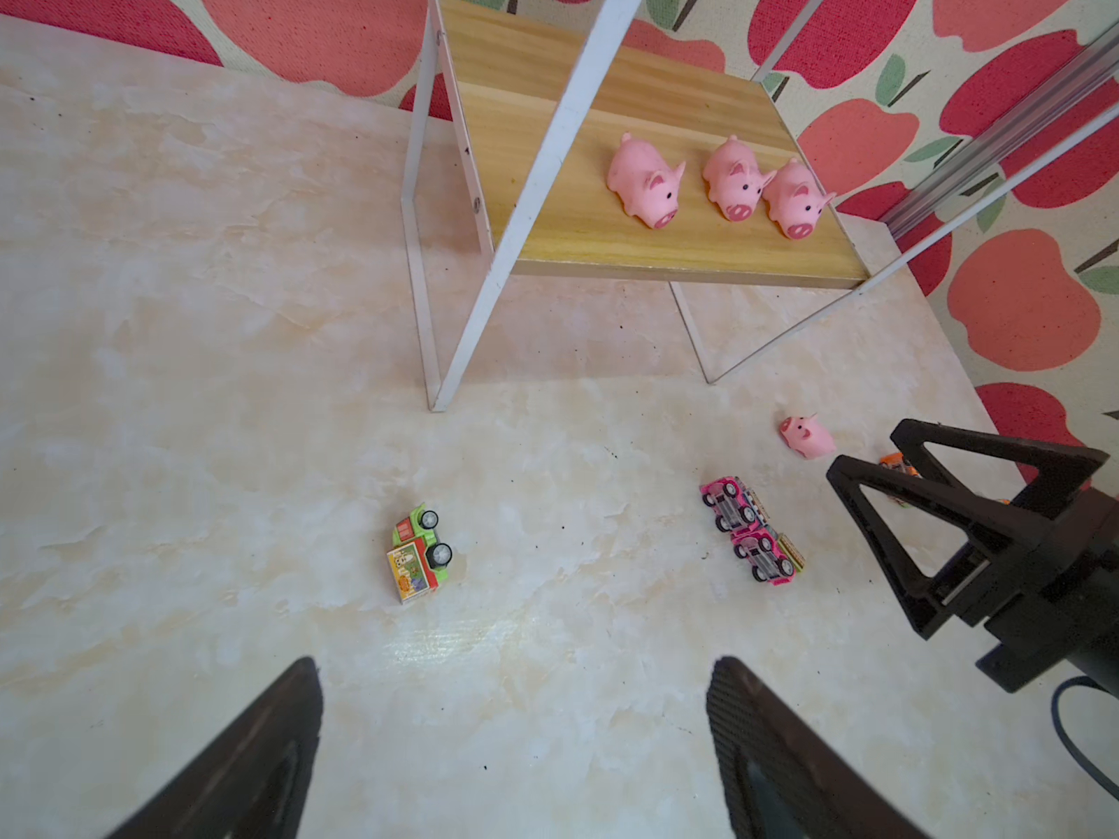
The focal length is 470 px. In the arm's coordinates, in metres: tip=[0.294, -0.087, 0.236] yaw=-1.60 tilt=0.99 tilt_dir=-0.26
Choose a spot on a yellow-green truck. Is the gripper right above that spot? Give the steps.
Yellow-green truck: pixel (419, 553)
Going straight down, the gripper lands at: (397, 675)
Offset right in the image ≈ 0.002 m
Offset up in the image ≈ 0.062 m
Image right, in the arm's axes = (cos(yaw), sin(yaw)) = (cos(-1.60), sin(-1.60)) = (-0.029, -1.000)
Image up, in the arm's axes = (-sin(yaw), cos(yaw)) = (1.000, -0.029)
Move = offset right · image right + offset up · image up = 0.002 · (-0.029, -1.000) + 0.062 · (1.000, -0.029) = (0.062, -0.004) m
Target = tip + move = (0.294, -0.087) + (0.062, -0.004) = (0.356, -0.091) m
Length of the move = √(0.062² + (-0.004)²) = 0.062 m
Lined up (within 0.02 m)? 0.062 ≥ 0.02, so no
